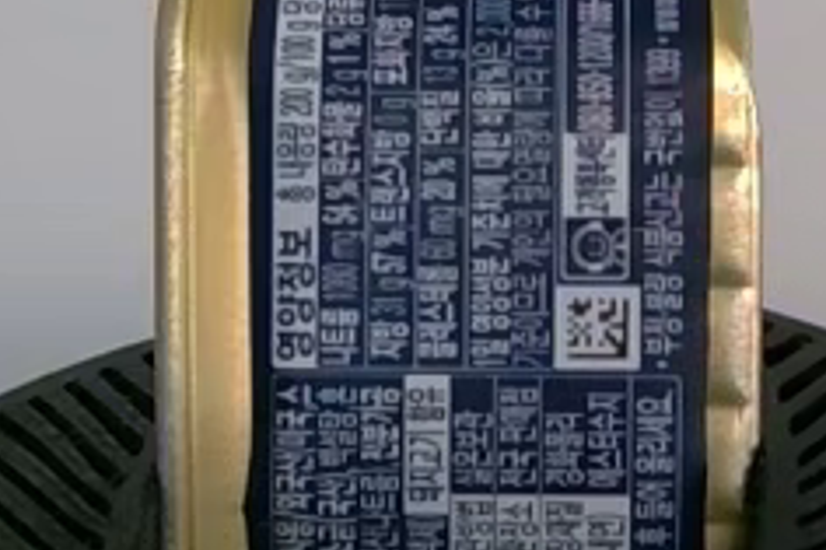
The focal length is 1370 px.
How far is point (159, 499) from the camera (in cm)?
10.7
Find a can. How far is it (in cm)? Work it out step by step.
Location: (463, 162)
Edges: (159, 448), (754, 448)
Span in pixels = 754 - 159 = 595 px
Real span ≈ 4.5 cm
Depth = focal length × real span / span in pixels = 1370 × 4.5 / 595 = 10.4 cm
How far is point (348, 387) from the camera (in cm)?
10.3
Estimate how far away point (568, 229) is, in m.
0.103
